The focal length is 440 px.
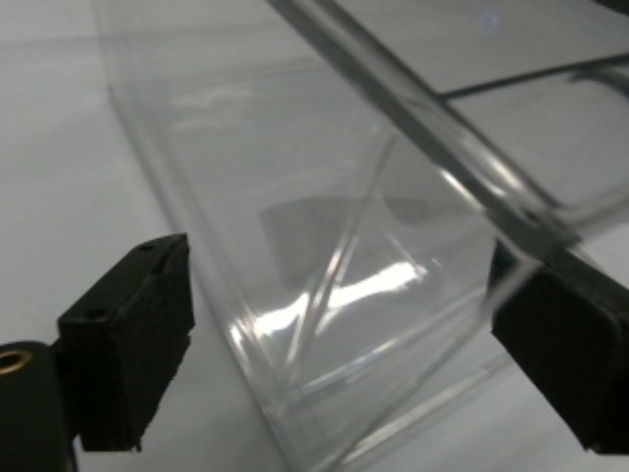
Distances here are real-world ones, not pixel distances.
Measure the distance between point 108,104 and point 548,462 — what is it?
0.224 metres

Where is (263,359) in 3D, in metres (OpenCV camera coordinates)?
(-0.016, 0.040, 0.142)

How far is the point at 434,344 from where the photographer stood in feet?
0.510

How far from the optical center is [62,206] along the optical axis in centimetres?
16.3

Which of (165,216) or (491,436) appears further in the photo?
(165,216)

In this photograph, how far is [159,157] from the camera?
0.188 meters

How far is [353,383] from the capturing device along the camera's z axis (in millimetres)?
134

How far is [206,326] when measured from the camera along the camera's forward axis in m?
0.145

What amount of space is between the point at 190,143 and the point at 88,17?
0.120 metres

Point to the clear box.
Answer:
[349,289]

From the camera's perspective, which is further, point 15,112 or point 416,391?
point 15,112

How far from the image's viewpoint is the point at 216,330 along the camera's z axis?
14.5cm

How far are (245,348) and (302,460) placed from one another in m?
0.038

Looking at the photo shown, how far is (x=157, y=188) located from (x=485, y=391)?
0.470 feet

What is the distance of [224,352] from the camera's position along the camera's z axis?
140 millimetres

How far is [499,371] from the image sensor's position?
0.510ft

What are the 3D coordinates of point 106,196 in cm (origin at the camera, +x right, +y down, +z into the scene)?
(-8.1, -1.6, 17.0)

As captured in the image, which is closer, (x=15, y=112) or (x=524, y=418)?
(x=524, y=418)
